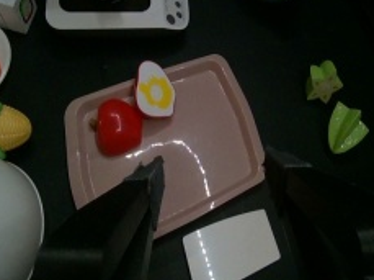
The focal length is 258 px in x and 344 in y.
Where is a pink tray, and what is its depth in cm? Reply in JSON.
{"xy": [214, 130], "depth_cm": 33.4}
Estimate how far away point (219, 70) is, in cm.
36.1
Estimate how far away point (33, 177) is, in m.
0.272
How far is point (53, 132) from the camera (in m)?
0.293
